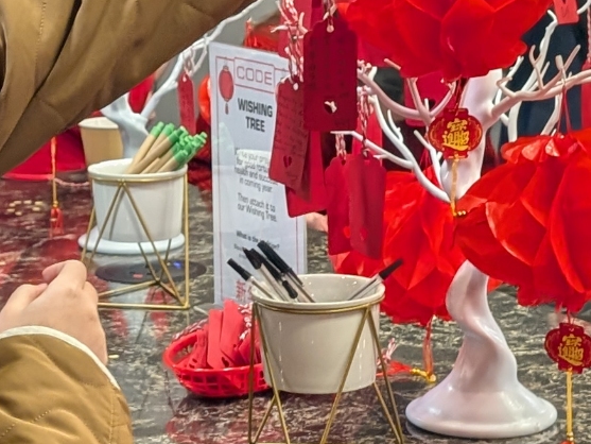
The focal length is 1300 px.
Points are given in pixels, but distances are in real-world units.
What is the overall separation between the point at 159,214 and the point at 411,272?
2.28 feet

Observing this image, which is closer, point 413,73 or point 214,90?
point 413,73

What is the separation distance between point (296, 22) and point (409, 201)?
0.69 ft

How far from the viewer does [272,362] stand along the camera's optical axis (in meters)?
1.21

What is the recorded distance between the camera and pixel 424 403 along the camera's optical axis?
130cm

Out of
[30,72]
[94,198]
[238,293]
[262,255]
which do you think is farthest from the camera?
[94,198]

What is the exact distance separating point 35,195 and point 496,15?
142cm

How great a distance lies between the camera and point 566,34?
3.13 metres

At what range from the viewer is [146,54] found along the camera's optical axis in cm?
112

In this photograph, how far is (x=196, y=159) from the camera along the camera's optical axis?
8.27 ft

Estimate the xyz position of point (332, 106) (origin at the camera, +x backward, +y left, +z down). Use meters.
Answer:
(-1.12, -0.03, -0.10)

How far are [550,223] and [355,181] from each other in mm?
170

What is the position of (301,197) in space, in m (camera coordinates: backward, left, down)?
(-1.18, -0.01, -0.02)

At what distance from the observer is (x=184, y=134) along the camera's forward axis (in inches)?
74.8

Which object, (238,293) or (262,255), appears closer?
(262,255)

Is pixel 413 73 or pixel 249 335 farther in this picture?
pixel 249 335

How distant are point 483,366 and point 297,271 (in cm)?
26

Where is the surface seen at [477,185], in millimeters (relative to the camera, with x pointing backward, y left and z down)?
(-1141, -157, -32)

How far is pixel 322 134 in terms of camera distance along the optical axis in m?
1.17

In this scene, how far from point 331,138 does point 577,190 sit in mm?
226

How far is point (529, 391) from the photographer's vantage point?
4.47 feet

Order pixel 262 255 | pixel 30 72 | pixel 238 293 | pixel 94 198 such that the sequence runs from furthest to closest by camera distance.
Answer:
pixel 94 198
pixel 238 293
pixel 262 255
pixel 30 72

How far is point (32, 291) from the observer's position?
928 millimetres
